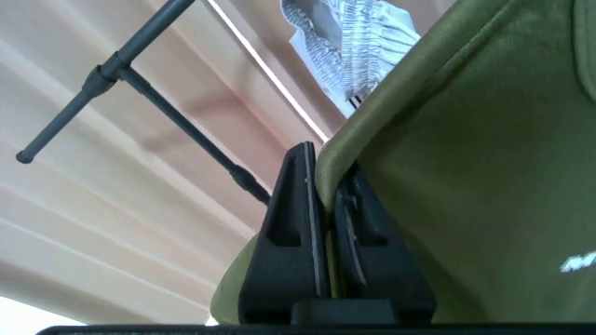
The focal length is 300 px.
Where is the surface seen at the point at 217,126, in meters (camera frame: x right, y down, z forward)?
(-0.197, -0.114, 0.791)

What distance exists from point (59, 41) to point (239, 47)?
1.255ft

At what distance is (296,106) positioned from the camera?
0.748 metres

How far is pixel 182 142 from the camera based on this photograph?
2.661 feet

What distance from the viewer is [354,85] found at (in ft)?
1.177

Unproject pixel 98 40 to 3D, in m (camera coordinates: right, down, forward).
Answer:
(-0.416, -0.278, 0.641)

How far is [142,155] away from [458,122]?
2.775ft

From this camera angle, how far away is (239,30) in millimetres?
625

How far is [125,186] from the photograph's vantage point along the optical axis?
88.8 cm

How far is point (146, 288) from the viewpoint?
1.202m

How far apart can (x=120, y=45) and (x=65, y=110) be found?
24.8 centimetres

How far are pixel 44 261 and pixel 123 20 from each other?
791 mm

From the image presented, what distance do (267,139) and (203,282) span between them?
0.757 m

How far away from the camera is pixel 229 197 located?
95.8cm

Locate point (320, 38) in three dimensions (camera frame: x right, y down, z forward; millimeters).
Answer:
(44, -205, 470)

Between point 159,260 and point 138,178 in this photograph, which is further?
point 159,260

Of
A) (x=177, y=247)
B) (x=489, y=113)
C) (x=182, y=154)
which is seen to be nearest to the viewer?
(x=489, y=113)

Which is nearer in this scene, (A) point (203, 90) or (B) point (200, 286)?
(A) point (203, 90)

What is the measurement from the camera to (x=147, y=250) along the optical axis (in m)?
1.081

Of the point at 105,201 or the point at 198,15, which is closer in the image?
the point at 198,15

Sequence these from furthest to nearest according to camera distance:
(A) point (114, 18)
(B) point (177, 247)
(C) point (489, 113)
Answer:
(B) point (177, 247), (A) point (114, 18), (C) point (489, 113)

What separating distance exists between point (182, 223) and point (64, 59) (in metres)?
0.571

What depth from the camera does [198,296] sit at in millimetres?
1329
